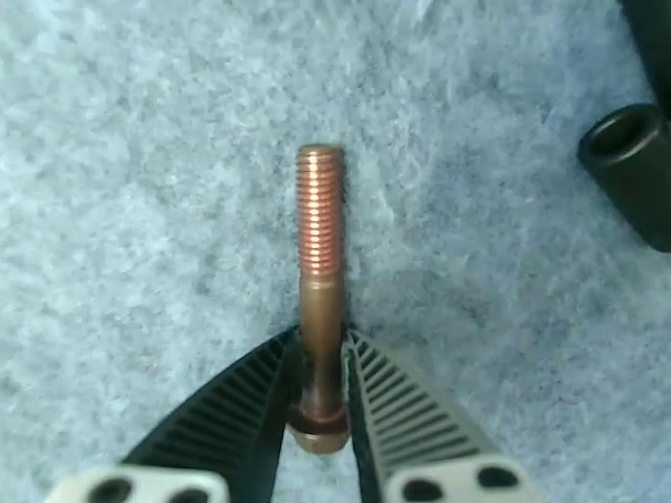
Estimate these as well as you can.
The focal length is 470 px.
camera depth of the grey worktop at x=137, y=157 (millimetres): 100
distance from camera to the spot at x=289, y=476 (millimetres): 146
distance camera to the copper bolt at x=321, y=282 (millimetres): 109
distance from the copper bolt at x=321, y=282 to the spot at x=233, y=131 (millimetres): 38
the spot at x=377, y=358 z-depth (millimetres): 105
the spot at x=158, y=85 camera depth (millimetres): 95
